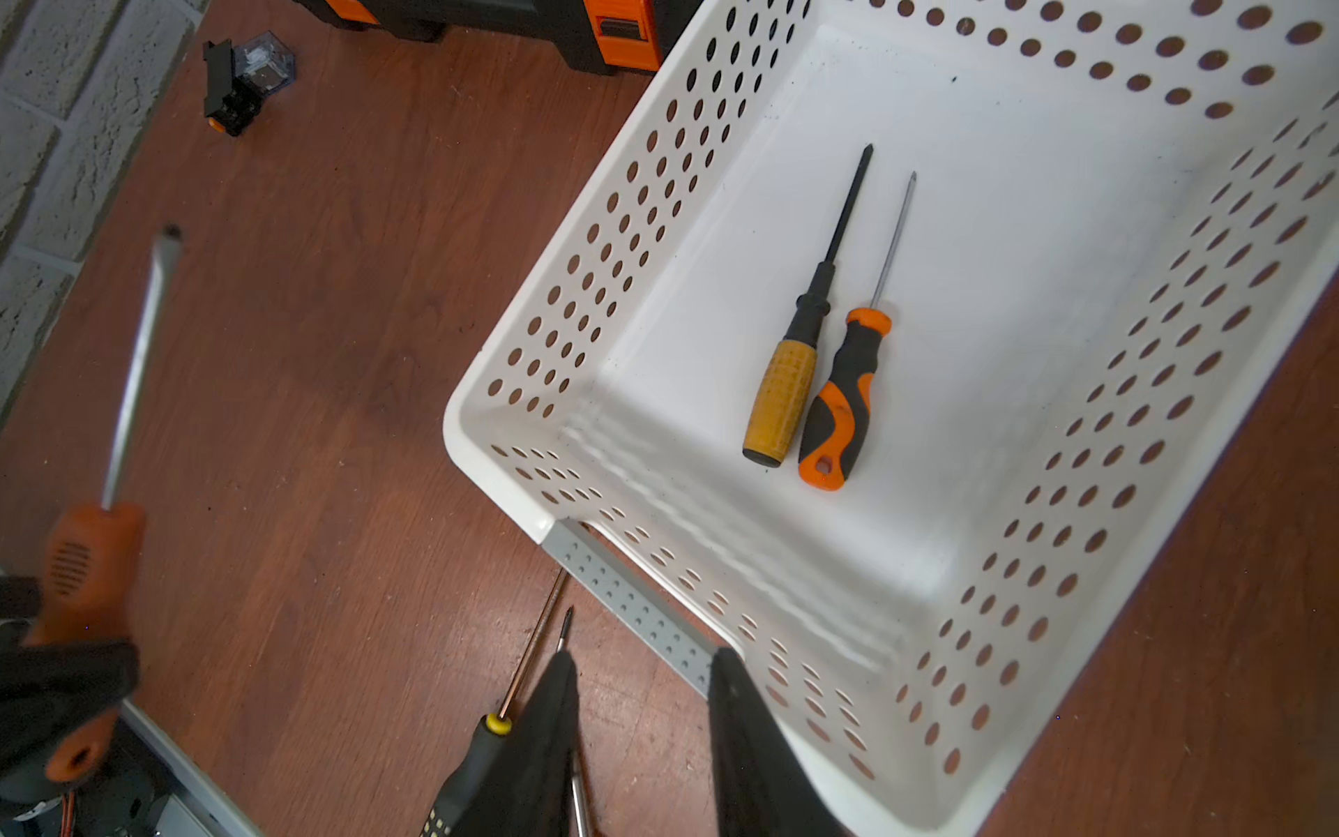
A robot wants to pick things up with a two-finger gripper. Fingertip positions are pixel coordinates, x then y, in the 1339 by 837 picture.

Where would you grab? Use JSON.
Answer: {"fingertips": [[766, 319], [904, 362]]}

